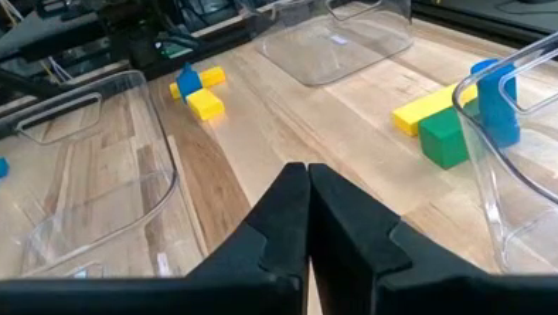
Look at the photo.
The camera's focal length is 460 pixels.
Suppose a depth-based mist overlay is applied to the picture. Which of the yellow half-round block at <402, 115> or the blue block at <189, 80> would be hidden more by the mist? The blue block.
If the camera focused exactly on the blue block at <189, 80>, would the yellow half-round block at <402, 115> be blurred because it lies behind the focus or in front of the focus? In front of the focus.
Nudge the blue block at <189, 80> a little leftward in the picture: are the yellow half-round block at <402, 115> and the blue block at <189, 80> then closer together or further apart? Further apart.
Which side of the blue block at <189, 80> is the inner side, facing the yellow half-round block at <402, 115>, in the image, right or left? Right.
